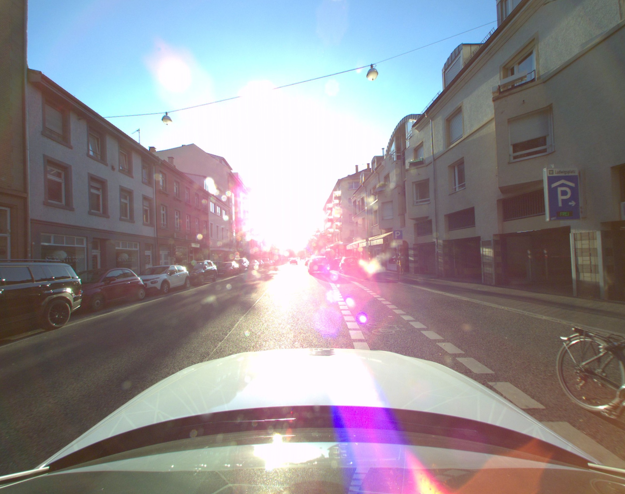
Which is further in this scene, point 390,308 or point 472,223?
point 472,223

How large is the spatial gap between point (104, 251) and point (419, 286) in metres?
17.8

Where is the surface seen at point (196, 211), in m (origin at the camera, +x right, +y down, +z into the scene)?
(-12.98, -3.90, 28.05)

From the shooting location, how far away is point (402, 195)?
22433 millimetres

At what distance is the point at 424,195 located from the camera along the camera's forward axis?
65.6ft

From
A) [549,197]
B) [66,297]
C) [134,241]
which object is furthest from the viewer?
[134,241]

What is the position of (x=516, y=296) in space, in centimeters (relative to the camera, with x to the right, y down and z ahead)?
(693, 166, 861)

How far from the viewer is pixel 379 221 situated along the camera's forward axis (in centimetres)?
2436

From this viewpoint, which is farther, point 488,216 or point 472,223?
point 472,223

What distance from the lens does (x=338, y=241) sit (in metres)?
55.2

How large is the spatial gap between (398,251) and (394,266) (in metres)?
2.34

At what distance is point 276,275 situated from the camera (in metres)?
22.4

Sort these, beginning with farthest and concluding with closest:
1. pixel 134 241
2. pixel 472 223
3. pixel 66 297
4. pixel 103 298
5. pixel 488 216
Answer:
1. pixel 134 241
2. pixel 472 223
3. pixel 488 216
4. pixel 103 298
5. pixel 66 297

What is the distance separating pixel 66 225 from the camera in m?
12.0

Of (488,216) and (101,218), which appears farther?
(101,218)

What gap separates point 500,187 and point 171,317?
1255 centimetres

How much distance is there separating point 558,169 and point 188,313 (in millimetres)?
12100

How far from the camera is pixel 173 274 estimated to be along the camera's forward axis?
532 inches

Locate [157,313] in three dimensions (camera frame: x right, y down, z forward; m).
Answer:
(-4.75, 2.00, 7.62)

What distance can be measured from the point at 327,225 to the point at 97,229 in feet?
200

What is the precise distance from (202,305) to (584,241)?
12.4 metres

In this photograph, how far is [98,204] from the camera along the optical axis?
47.6 feet

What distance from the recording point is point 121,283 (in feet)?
32.3
